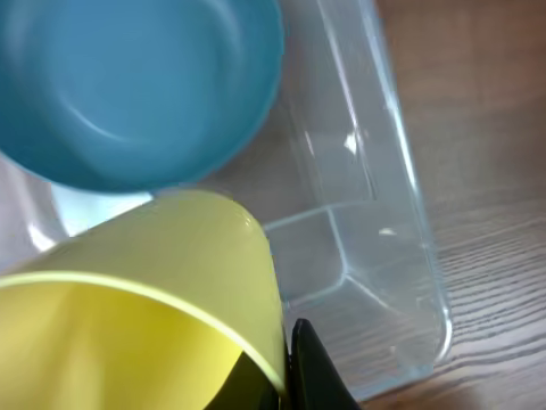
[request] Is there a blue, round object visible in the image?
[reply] Yes, a blue, round object is visible at the upper left.
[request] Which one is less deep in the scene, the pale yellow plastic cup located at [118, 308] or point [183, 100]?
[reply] the pale yellow plastic cup located at [118, 308]
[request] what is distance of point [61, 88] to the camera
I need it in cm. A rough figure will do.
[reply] roughly 28 centimeters
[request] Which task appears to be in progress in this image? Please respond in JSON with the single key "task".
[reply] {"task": "moving a yellow cup at a clear plastic container, either placing it in or taking it out"}
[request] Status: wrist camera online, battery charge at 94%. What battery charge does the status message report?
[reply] The status message reports a battery charge of 94%.
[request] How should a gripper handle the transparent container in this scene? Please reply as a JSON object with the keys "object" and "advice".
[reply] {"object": "transparent container", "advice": "Hold it gently by the rim and keep it level, since its thin-looking walls may flex and its contents may shift."}
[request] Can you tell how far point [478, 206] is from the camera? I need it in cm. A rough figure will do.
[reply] roughly 35 centimeters
